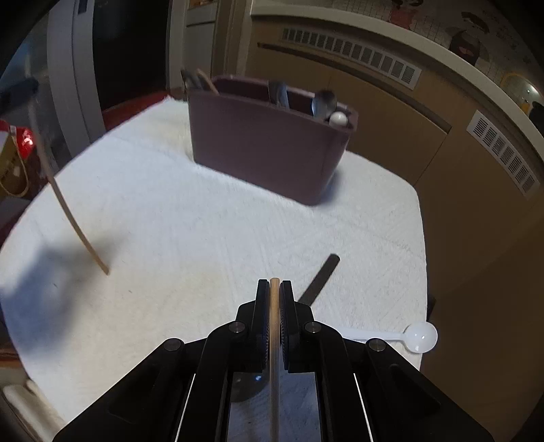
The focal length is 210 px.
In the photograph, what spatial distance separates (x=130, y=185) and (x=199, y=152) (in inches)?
3.97

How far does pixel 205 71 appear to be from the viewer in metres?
1.310

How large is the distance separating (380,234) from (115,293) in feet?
0.967

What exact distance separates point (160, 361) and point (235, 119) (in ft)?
0.674

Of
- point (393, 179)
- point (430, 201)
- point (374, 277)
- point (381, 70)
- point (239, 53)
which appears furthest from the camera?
point (239, 53)

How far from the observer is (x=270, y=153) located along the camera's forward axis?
0.673 ft

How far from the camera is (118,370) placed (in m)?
0.105

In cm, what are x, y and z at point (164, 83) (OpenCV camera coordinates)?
(-117.4, -159.8, 163.3)

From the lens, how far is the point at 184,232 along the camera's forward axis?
19.5cm

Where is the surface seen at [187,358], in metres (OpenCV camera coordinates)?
(-0.032, 0.049, 0.064)

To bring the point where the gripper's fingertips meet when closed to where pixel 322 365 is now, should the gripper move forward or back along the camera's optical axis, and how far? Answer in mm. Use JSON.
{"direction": "back", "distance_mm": 71}

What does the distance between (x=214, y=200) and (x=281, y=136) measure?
100mm

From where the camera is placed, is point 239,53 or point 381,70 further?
point 239,53

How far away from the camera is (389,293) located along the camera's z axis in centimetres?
19.0

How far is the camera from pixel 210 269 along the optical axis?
0.583 feet

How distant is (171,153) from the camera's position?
0.868ft

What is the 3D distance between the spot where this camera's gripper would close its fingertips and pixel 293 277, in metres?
0.060

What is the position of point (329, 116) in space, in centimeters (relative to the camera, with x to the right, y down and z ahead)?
(6.6, -13.2, 21.0)

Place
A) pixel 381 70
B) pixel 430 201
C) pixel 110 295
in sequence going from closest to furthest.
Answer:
pixel 110 295 → pixel 381 70 → pixel 430 201

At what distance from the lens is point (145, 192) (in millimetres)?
215

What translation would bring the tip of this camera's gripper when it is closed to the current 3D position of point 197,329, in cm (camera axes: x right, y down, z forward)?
(-6.1, 4.2, 1.6)

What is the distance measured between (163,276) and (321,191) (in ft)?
0.600

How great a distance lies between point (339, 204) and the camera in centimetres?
25.3

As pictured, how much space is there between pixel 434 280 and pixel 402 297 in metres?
0.689

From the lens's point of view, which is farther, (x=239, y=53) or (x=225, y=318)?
(x=239, y=53)

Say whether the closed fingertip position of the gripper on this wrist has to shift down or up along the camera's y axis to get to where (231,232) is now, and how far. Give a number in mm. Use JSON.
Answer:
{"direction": "up", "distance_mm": 35}

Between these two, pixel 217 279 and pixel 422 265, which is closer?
pixel 217 279
